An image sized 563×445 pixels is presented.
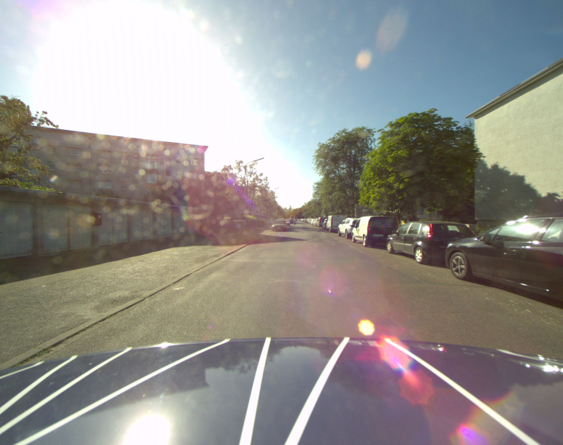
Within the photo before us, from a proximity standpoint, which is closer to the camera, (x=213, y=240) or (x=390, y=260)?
(x=390, y=260)

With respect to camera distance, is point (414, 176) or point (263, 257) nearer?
point (263, 257)

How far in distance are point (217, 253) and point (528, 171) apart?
997 inches

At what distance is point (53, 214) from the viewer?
33.7 feet

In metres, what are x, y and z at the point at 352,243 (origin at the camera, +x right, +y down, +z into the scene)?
(4.57, 1.40, 15.51)

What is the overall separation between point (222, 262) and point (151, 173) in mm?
40271

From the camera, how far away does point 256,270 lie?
7.76 m

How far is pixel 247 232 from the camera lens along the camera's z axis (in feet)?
88.8

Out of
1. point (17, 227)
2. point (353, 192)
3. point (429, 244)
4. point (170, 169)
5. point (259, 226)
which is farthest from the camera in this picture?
point (353, 192)

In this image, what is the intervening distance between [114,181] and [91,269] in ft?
127

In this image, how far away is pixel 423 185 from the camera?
61.3 feet

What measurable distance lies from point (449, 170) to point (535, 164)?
812 centimetres

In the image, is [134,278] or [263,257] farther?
[263,257]

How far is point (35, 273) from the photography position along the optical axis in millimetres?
7205

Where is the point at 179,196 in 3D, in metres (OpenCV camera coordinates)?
(-12.01, -2.99, 26.57)

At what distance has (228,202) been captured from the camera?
60.1 m

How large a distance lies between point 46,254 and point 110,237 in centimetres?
370

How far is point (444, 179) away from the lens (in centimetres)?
1872

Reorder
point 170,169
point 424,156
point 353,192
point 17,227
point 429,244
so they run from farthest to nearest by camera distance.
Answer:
point 353,192 > point 170,169 > point 424,156 > point 17,227 > point 429,244

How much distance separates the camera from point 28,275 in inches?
275

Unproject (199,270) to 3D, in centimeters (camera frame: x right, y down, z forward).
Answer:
(-287, 166, 787)

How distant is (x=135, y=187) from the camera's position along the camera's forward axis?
43.0 m

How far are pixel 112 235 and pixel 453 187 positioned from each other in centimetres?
2533
